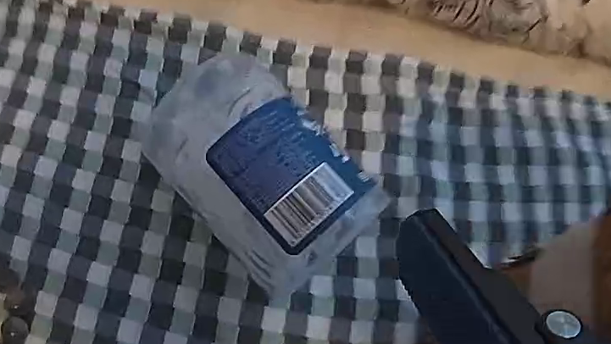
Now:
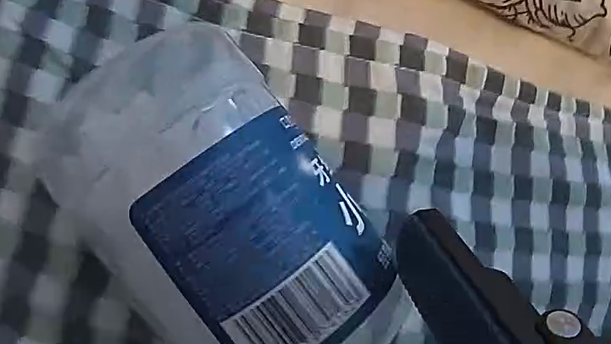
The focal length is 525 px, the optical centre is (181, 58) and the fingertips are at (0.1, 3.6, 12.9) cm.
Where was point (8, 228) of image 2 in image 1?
[122, 205]
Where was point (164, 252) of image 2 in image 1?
[226, 174]
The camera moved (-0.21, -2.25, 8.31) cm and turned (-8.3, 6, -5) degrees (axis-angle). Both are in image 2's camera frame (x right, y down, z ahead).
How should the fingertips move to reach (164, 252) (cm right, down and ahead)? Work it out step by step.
Match in image 1: (226, 174)
Lens distortion: small
With the camera's turn undone = (226, 174) rotated by (8.3, -6, 5) degrees = (164, 97)
Shift in y = 97 - 252 = -155 px
Pixels from centre = 97 - 58 = 39 px
Depth = (focal length * move down - pixels from centre * move ahead) / shift = (525 * (-2.25) - 39 * 8.31) / (-155) = (-1181.25 - 324.09) / (-155) = -1505.34 / (-155) = 9.7 cm
Right of the camera: about -0.3 cm
Down from the camera: about 3.8 cm
Offset = (right, down, depth) - fingertips = (-0.3, 3.8, 9.7) - (0.1, 3.6, 12.9) = (-0.4, 0.2, -3.2) cm
Between the fingers? maybe
